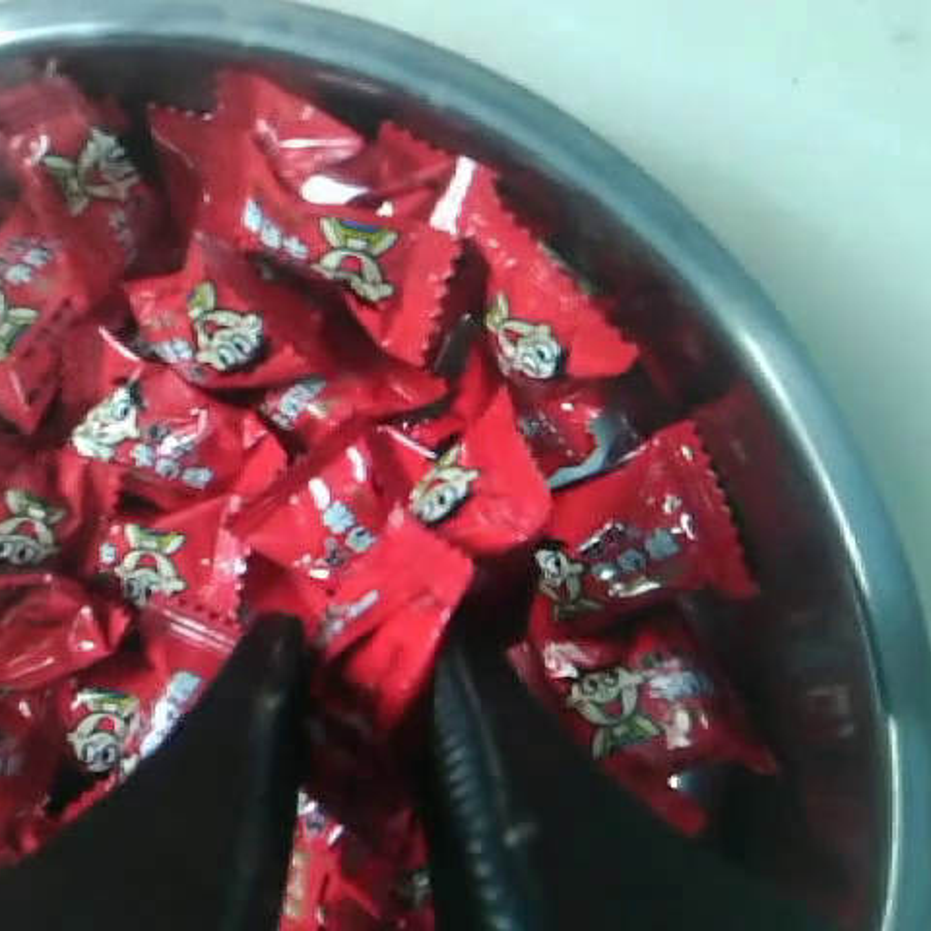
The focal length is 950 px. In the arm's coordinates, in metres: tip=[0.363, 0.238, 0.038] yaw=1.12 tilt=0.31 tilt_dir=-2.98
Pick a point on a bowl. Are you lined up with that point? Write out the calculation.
Bowl: at (827, 654)
Going straight down, the gripper lands at: (364, 678)
Offset right in the image ≈ 0.063 m
Offset up in the image ≈ -0.002 m
Image right, in the arm's axes = (cos(yaw), sin(yaw)) = (cos(1.12), sin(1.12)) = (0.436, 0.900)
Image up, in the arm's axes = (-sin(yaw), cos(yaw)) = (-0.900, 0.436)
Move = offset right * image right + offset up * image up = 0.063 * (0.436, 0.900) + (-0.002) * (-0.900, 0.436) = (0.029, 0.056) m
Target = tip + move = (0.363, 0.238) + (0.029, 0.056) = (0.392, 0.294) m
Length of the move = sqrt(0.029^2 + 0.056^2) = 0.063 m
Lined up (within 0.02 m)? 0.063 >= 0.02, so no
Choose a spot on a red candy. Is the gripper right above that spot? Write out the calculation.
Red candy: at (641, 534)
Going straight down, the gripper lands at: (364, 678)
Offset right in the image ≈ 0.037 m
Offset up in the image ≈ 0.012 m
Image right, in the arm's axes = (cos(yaw), sin(yaw)) = (cos(1.12), sin(1.12)) = (0.436, 0.900)
Image up, in the arm's axes = (-sin(yaw), cos(yaw)) = (-0.900, 0.436)
Move = offset right * image right + offset up * image up = 0.037 * (0.436, 0.900) + 0.012 * (-0.900, 0.436) = (0.005, 0.039) m
Target = tip + move = (0.363, 0.238) + (0.005, 0.039) = (0.368, 0.277) m
Length of the move = sqrt(0.005^2 + 0.039^2) = 0.039 m
Lined up (within 0.02 m)? 0.039 >= 0.02, so no
